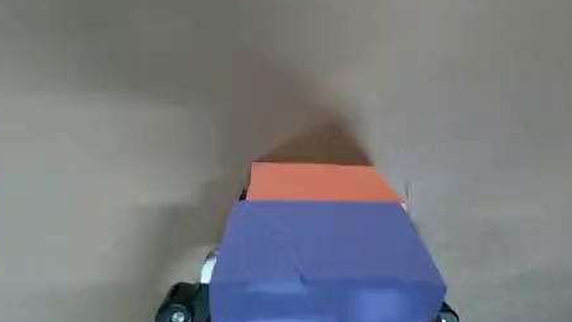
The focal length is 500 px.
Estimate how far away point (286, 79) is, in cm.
23.3
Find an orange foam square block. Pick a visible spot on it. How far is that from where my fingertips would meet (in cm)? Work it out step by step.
Where the fingertips would meet: at (329, 309), depth ~ 15.6 cm
Orange foam square block: at (273, 180), depth ~ 20.4 cm
Forward = object depth - fingertip depth = 20.4 - 15.6 = 4.8 cm
Right of the fingertips ~ -2.6 cm
Down from the fingertips ~ -3.6 cm
Total distance = sqrt(forward**2 + right**2 + down**2) = sqrt(4.8**2 + (-2.6)**2 + (-3.6)**2) = 6.5 cm
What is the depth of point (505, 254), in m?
0.267
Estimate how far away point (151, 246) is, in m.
0.239
